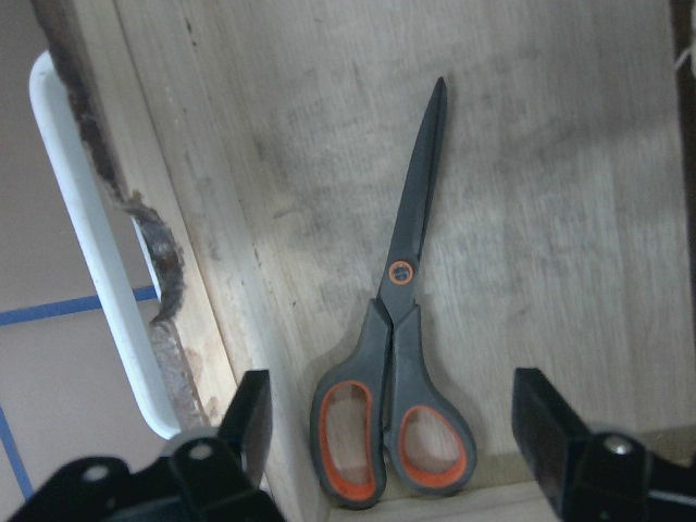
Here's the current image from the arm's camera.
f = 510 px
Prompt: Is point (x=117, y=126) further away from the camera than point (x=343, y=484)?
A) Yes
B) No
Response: B

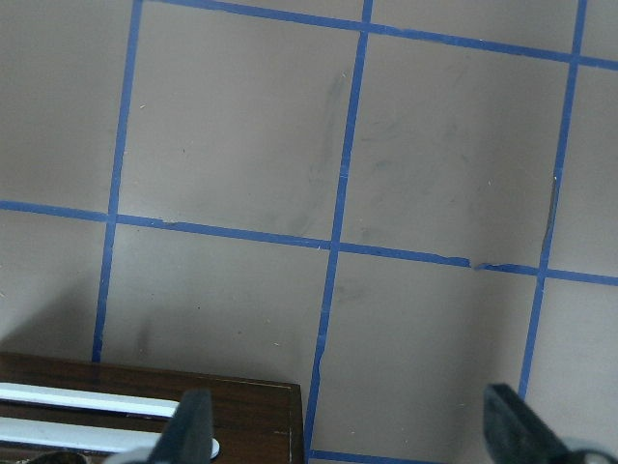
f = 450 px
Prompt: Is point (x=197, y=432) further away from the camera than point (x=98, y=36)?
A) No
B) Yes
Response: A

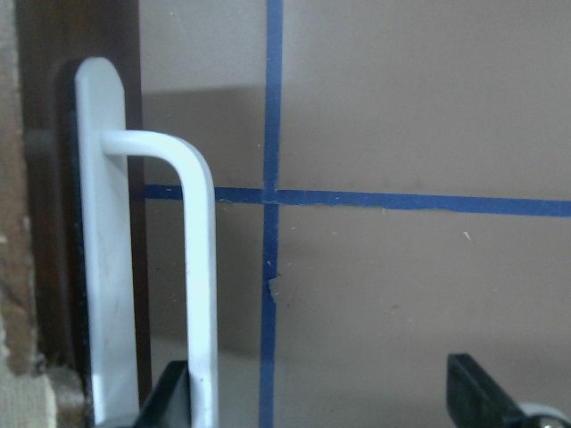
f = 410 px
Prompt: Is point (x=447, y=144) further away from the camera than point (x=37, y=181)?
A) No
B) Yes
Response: B

